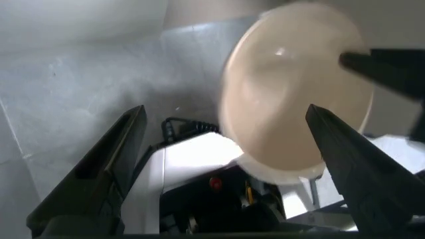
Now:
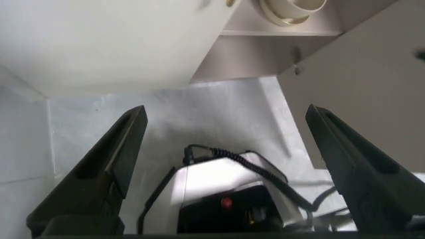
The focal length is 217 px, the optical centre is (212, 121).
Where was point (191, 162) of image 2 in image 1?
[170, 140]
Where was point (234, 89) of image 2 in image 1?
[228, 31]
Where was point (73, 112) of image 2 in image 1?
[25, 80]
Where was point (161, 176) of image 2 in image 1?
[146, 145]
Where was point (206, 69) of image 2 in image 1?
[185, 9]
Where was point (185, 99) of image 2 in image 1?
[165, 50]
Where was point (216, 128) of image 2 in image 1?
[206, 84]
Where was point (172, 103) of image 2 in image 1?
[150, 57]
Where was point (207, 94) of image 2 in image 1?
[193, 41]
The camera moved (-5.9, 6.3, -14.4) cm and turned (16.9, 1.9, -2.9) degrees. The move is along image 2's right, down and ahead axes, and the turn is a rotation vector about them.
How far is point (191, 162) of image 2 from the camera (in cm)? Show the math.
Same point in image 1: (170, 140)
Lens distortion: small
With the camera's turn undone = (170, 140) rotated by (-16.9, -1.9, 2.9) degrees = (156, 206)
Parallax in y = 206 - 162 = 44 px
Pixels from centre = 206 - 121 = 85 px
Depth = (focal length * move down - pixels from centre * move ahead) / parallax = (217 * 6.3 - 85 * (-14.4)) / 44 = (1367.1 - (-1224)) / 44 = 2591.1 / 44 = 58.9 cm
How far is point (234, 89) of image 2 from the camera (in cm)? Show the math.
Same point in image 1: (228, 31)
Lens distortion: small
With the camera's turn undone = (228, 31) rotated by (-16.9, -1.9, 2.9) degrees = (222, 100)
Parallax in x = 222 - 234 = -12 px
Pixels from centre = 222 - 212 = 10 px
Depth = (focal length * move right - pixels from centre * move ahead) / parallax = (217 * (-5.9) - 10 * (-14.4)) / (-12) = (-1280.3 - (-144)) / (-12) = -1136.3 / (-12) = 94.7 cm
